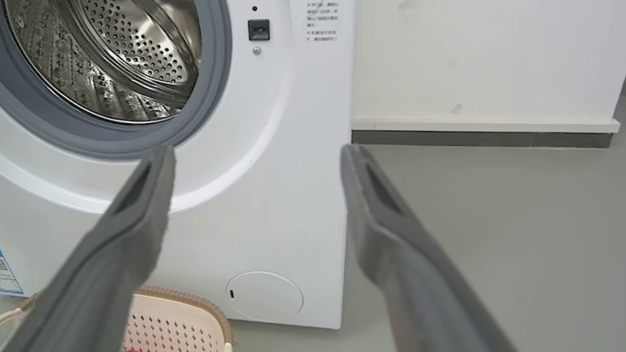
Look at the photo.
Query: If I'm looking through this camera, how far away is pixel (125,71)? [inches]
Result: Roughly 31 inches.
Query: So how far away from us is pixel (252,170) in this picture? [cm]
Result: It's 50 centimetres away.
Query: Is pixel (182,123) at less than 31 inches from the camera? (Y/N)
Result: Y
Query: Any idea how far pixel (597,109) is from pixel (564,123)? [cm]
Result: My estimate is 7 centimetres.
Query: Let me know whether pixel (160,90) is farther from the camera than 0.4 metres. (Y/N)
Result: Y
